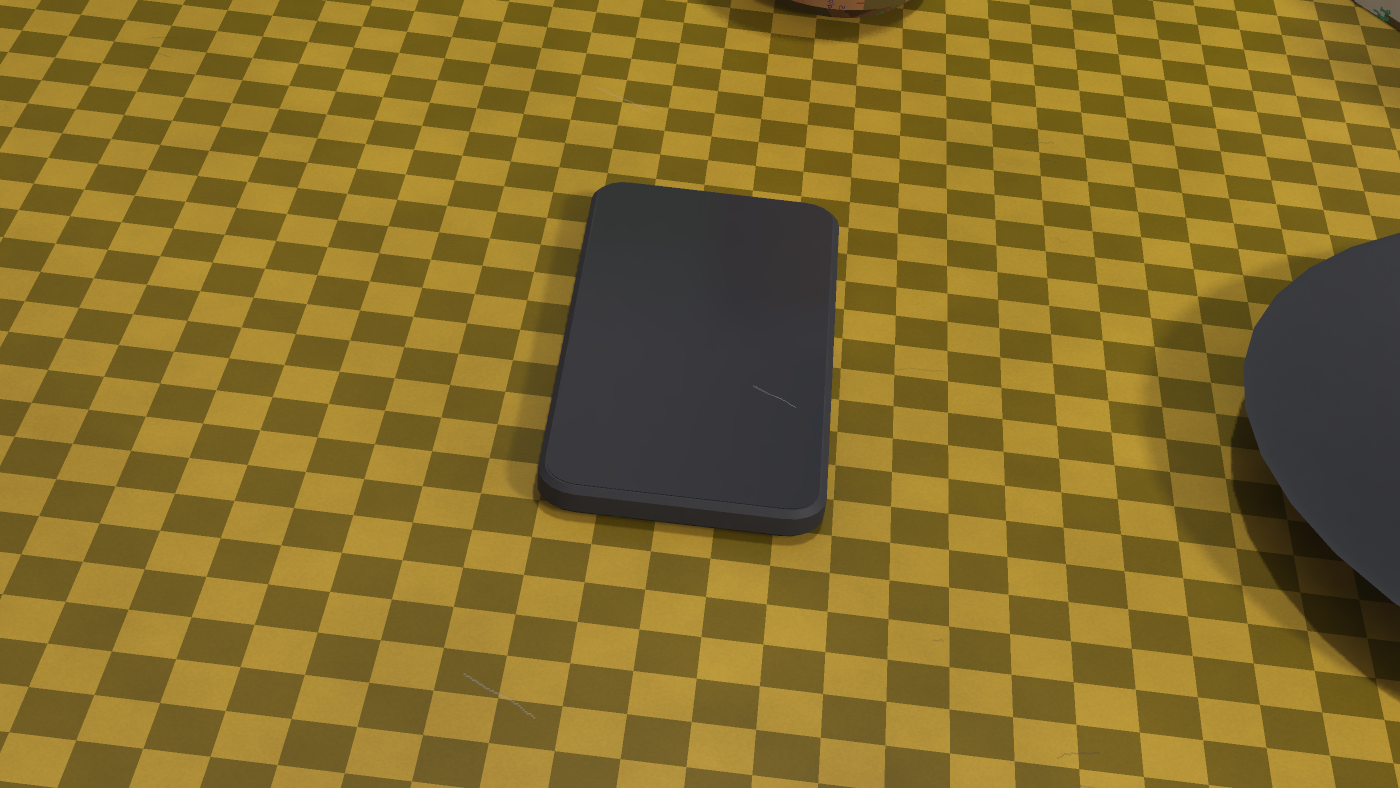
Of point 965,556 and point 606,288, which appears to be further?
point 606,288

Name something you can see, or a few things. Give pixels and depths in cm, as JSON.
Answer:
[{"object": "phone", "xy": [697, 362], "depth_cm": 66.1}]

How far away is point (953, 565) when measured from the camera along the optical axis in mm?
616

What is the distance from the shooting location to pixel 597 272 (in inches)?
27.22

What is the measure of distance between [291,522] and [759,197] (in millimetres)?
190

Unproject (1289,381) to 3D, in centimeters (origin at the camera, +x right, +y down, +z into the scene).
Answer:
(15.3, -0.3, 66.4)

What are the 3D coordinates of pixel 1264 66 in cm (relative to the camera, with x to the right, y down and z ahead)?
(18.7, -10.8, 84.5)

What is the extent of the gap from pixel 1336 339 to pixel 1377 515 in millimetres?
73

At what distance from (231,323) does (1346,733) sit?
30.0cm

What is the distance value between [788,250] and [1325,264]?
14.9 cm

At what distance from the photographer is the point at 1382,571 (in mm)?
600

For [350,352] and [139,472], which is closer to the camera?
[139,472]

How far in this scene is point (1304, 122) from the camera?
81.6 cm

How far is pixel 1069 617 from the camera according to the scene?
60.4 centimetres

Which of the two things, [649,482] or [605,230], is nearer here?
[649,482]

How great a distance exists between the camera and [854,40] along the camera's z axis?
2.733ft

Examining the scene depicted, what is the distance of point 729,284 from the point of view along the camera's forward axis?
693 millimetres

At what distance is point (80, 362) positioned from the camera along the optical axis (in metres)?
0.650
